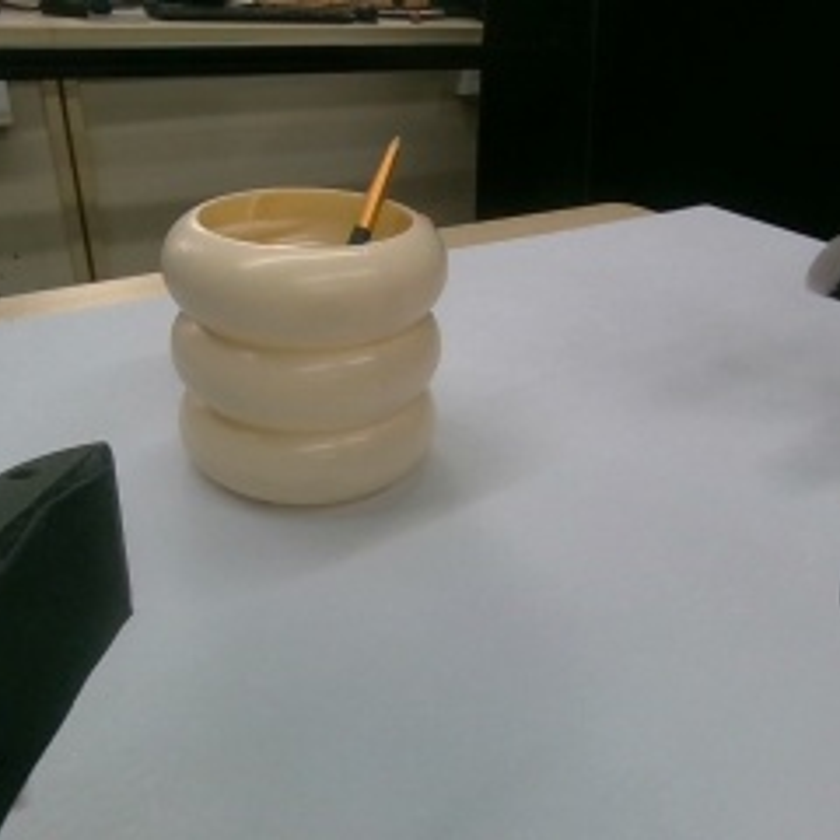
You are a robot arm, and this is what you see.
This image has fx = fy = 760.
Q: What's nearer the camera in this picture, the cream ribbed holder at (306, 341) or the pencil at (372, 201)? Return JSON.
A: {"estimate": "cream ribbed holder"}
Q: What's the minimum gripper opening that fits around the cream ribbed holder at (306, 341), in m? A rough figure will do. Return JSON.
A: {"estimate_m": 0.10}
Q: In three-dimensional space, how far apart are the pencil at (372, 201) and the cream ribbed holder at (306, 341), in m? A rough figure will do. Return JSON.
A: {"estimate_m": 0.08}
